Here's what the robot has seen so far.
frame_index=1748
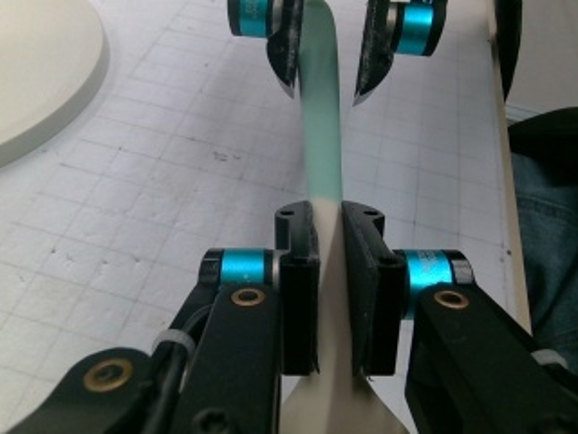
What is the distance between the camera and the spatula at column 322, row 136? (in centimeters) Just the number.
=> 10.6
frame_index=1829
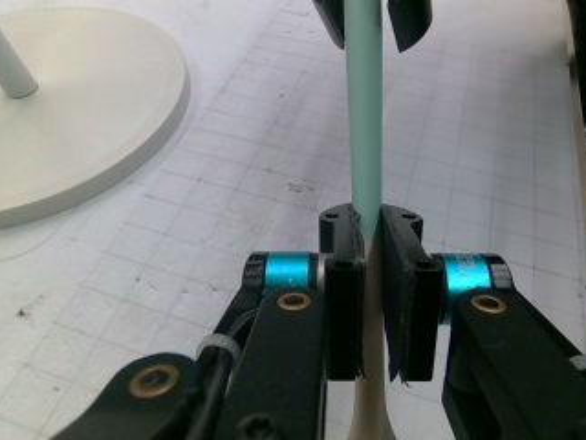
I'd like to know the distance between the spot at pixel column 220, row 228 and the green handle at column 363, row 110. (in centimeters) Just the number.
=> 13.8
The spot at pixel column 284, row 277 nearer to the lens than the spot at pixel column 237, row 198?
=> Yes.
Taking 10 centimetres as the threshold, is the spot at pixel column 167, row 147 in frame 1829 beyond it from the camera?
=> Yes.
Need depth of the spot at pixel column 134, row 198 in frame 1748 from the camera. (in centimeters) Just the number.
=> 20.1
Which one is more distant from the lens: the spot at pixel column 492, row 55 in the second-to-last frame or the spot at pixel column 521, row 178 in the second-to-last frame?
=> spot at pixel column 521, row 178 in the second-to-last frame
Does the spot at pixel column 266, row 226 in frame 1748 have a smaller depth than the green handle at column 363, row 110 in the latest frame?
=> No.
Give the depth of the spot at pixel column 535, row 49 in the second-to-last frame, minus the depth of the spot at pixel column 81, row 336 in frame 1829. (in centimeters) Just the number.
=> 117.6
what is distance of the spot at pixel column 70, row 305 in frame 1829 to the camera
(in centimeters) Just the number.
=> 19.7
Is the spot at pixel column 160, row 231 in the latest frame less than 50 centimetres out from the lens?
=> Yes.
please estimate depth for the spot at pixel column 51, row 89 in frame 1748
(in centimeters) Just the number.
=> 22.5
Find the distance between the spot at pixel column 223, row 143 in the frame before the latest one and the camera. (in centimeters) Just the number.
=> 22.7
